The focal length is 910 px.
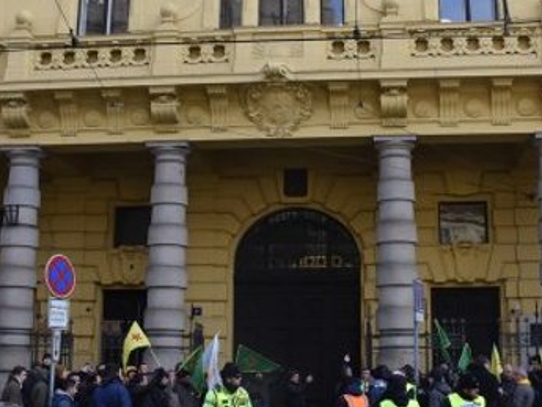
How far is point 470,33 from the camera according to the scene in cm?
1763

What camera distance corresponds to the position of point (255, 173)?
68.6ft

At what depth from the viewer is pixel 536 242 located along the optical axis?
781 inches

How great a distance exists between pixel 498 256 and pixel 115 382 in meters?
9.94

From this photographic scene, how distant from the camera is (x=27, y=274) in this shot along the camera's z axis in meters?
18.6

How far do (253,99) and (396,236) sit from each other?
3930 millimetres

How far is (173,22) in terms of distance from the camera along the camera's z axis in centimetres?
1852

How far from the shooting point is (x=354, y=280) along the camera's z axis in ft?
67.0

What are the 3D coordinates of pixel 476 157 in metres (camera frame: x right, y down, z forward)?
(4.60, -1.02, 20.12)

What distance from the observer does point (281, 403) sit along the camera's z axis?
20.2 metres

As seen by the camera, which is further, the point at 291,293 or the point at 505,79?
the point at 291,293

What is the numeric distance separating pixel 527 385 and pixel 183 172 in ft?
25.8

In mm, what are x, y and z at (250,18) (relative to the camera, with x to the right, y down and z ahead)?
(-425, -3873, 18820)

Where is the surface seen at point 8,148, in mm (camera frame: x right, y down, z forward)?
(-5446, -1149, 18993)

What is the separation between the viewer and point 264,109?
1811cm

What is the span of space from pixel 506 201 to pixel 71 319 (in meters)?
10.2

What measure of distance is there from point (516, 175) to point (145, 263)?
862 cm

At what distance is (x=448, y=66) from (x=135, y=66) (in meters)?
6.25

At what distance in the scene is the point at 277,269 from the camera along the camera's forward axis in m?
20.7

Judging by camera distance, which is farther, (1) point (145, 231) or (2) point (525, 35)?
(1) point (145, 231)
